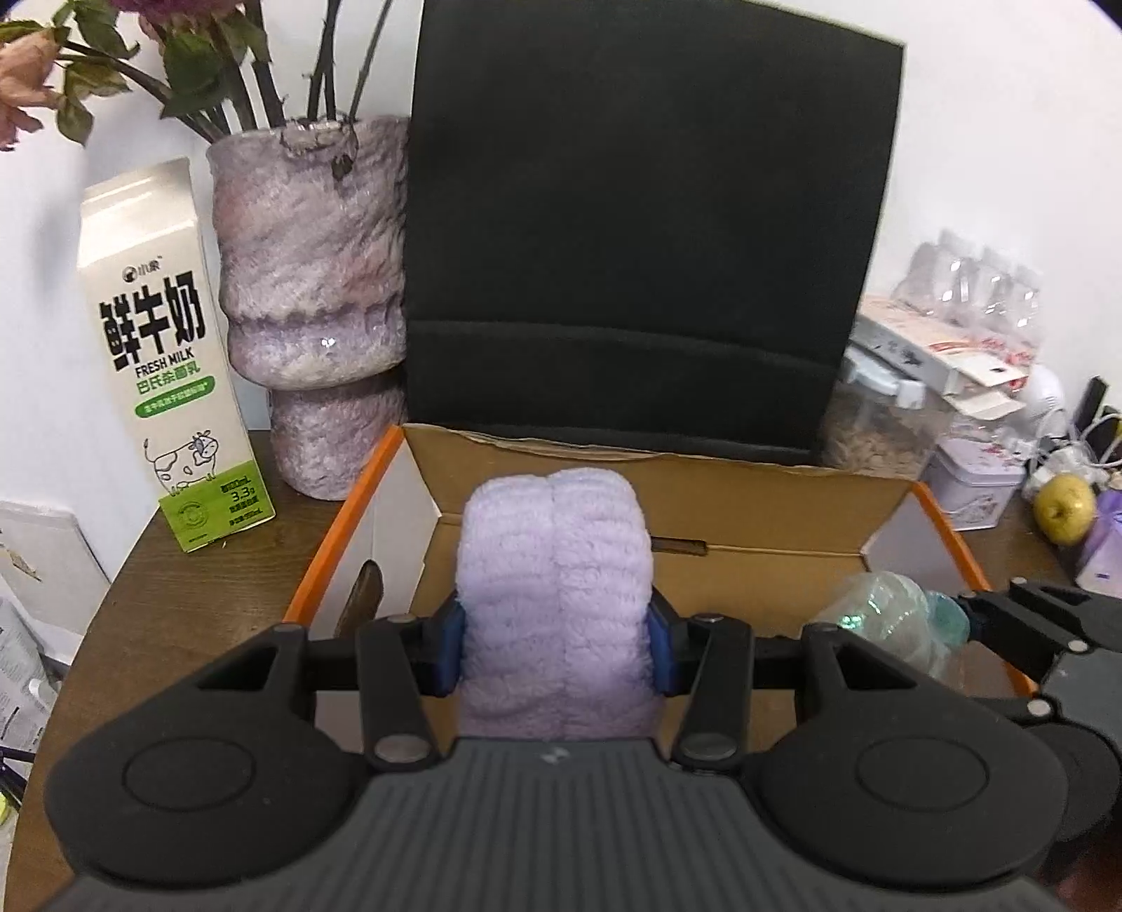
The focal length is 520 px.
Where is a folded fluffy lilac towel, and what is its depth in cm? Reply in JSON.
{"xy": [555, 583], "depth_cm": 12.3}
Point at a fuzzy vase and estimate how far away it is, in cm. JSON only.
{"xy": [316, 295], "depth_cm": 23.8}
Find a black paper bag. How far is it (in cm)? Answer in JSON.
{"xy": [646, 232], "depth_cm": 24.5}
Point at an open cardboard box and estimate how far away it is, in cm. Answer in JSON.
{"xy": [765, 502], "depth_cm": 29.4}
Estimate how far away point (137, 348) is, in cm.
20.4
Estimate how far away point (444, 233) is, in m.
0.243
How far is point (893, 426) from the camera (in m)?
0.301
